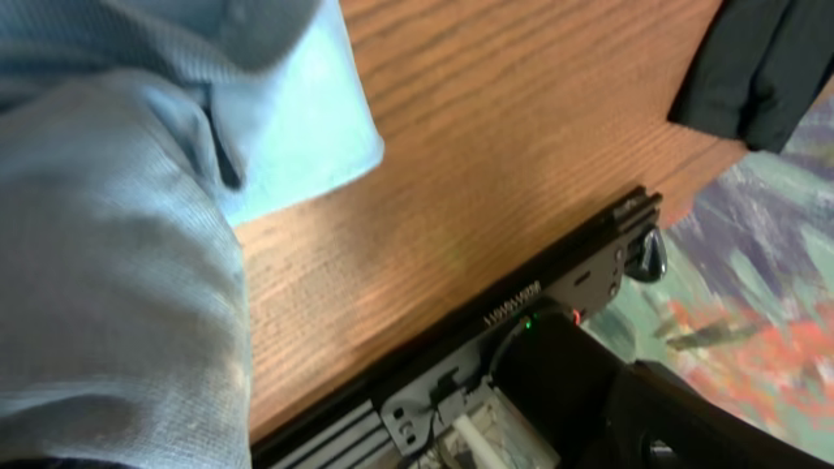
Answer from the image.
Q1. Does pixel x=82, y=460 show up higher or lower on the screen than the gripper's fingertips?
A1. Lower

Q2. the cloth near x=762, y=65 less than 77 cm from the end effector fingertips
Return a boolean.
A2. True

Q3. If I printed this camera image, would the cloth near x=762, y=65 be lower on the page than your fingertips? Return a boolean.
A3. False

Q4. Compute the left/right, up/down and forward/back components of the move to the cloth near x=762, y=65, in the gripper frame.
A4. 25.3 cm right / 5.5 cm up / 25.8 cm forward

